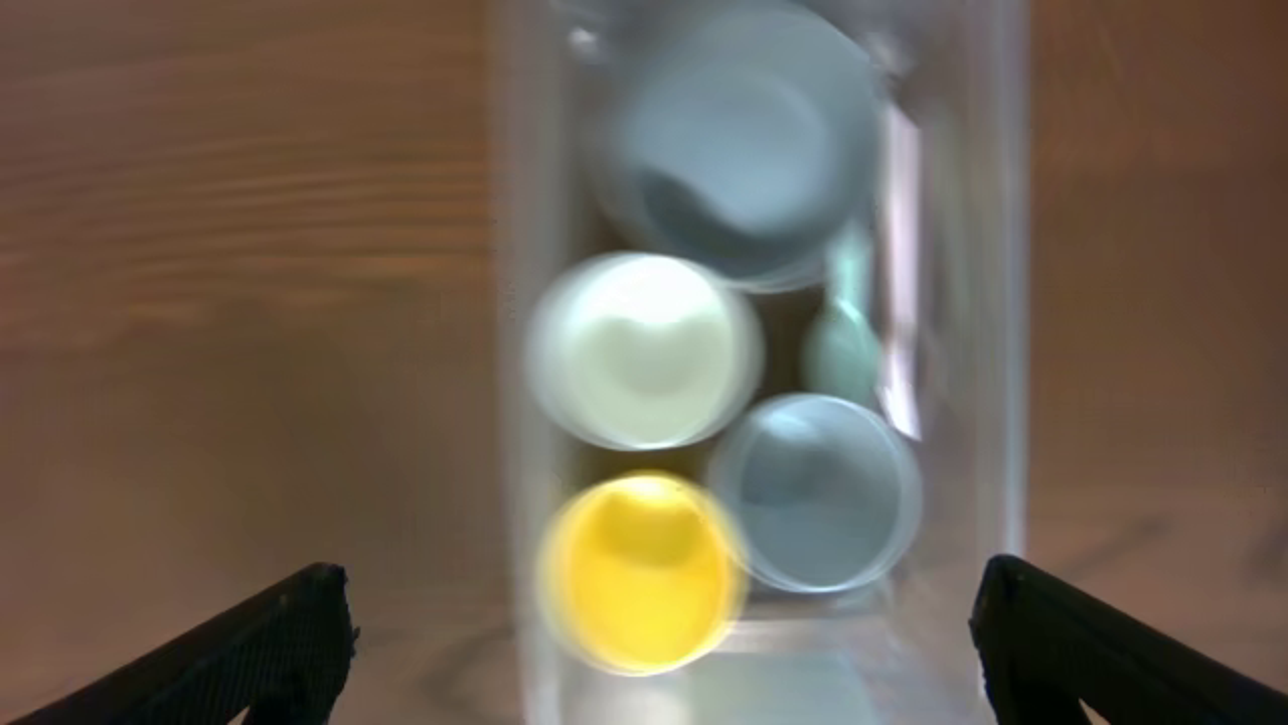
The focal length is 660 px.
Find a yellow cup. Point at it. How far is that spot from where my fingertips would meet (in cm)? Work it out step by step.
Where the fingertips would meet: at (642, 595), depth: about 9.5 cm
Yellow cup: at (640, 581), depth: about 25.8 cm
Ahead = object depth - fingertip depth = 25.8 - 9.5 = 16.3 cm
Right of the fingertips: about -0.2 cm
Down from the fingertips: about 5.2 cm
Straight-line distance = sqrt(ahead^2 + right^2 + down^2) = sqrt(16.3^2 + (-0.2)^2 + 5.2^2) = 17.1 cm
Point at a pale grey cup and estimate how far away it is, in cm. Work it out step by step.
Pixel: (816, 480)
Opposite edges: (777, 399), (865, 582)
Apparent size = sqrt((865 - 777)^2 + (582 - 399)^2) = 203 px
True size: about 7.8 cm
Depth = focal length * true size / apparent size = 660 * 7.8 / 203 = 25.4 cm
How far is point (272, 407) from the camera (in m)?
0.350
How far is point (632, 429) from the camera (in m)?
0.256
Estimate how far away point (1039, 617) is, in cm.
7.5
